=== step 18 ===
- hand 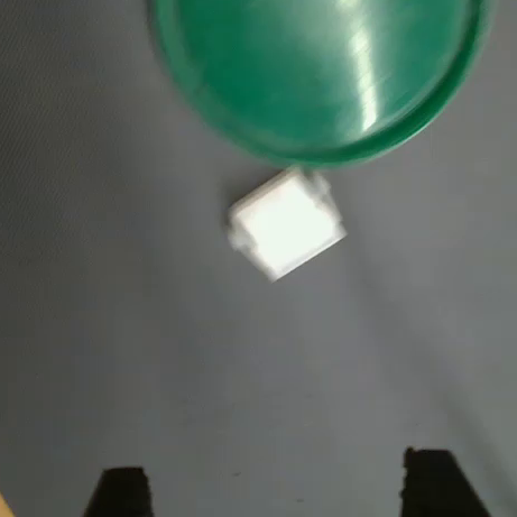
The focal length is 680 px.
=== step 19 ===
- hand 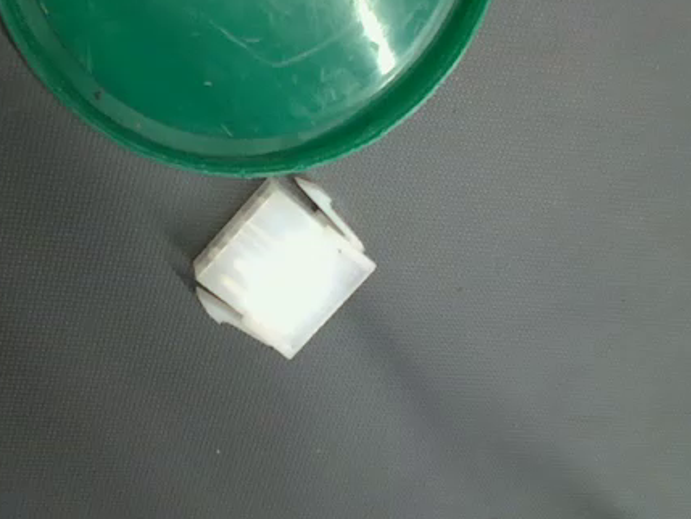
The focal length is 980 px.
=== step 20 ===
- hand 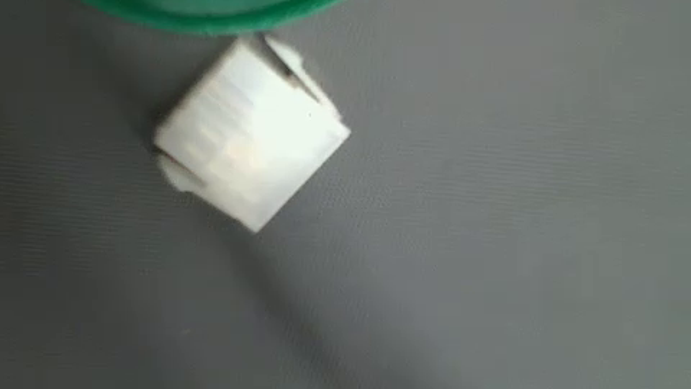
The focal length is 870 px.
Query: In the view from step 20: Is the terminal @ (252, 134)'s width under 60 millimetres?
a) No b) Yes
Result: b)
